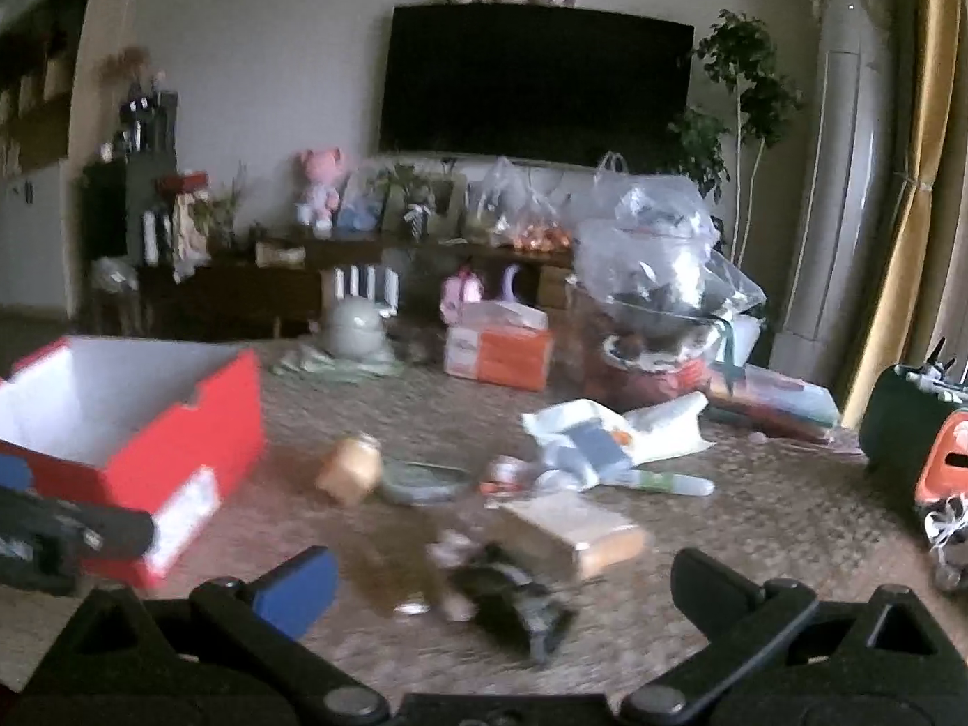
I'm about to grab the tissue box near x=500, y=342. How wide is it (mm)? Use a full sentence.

The real width of the tissue box near x=500, y=342 is roughly 136 millimetres.

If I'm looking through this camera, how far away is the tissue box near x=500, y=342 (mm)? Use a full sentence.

The image puts the tissue box near x=500, y=342 at a depth of 652 millimetres.

